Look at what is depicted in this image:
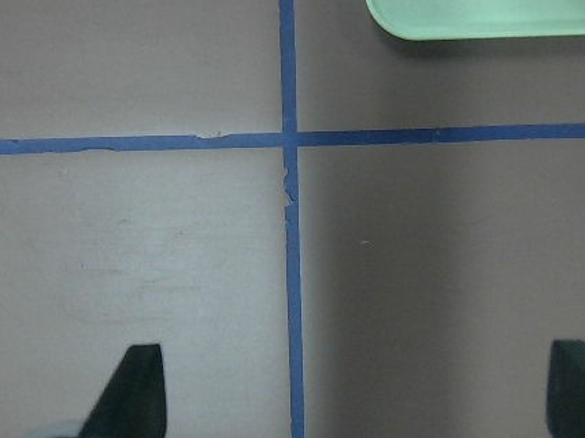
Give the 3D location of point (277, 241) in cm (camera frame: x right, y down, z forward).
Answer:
(-1.1, 1.6, 45.4)

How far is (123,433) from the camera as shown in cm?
11.6

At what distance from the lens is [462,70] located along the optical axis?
16.74 inches

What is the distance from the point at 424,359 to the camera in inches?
18.57

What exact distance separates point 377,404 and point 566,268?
0.556 ft

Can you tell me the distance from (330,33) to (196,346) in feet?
0.795

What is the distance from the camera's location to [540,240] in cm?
44.9

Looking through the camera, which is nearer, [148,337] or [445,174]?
[445,174]

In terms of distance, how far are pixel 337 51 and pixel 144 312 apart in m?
0.230

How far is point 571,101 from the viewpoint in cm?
42.7

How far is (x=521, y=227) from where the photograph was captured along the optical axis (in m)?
0.447

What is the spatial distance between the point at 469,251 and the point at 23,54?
1.096ft

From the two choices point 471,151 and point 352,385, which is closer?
point 471,151

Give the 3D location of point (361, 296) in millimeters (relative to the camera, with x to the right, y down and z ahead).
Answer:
(49, 56, 462)

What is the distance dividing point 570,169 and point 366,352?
0.637ft

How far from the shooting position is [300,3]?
419 millimetres

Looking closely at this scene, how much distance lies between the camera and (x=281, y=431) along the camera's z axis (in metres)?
0.487

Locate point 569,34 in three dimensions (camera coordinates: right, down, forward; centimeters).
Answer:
(18.4, -12.2, 41.8)

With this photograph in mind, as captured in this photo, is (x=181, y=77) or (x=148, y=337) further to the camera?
(x=148, y=337)

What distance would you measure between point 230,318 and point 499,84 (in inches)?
9.80

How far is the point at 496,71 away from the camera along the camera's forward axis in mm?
425
